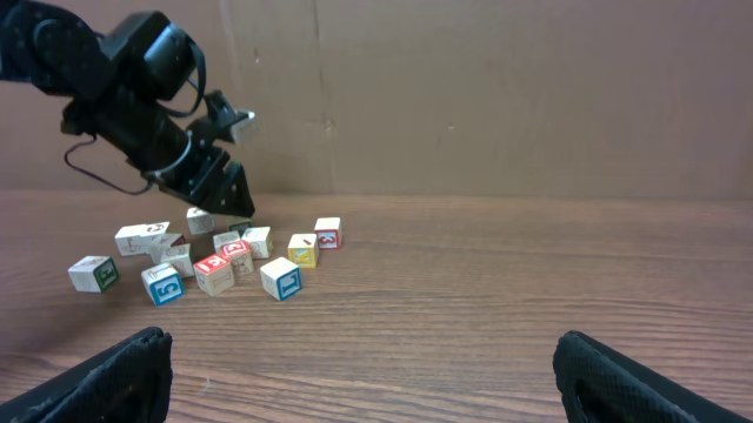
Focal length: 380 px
- the depth at the animal cube at (92, 274), in millimeters? Just the number.
= 421
- Set the gripper width for the lettered cube at (213, 269): how wide is it, in millimeters? Just the number.
= 39
- Please give distance of the A-lettered cube at (162, 283) from the lettered cube at (213, 269). In millimeters, please. Just the number.
= 55
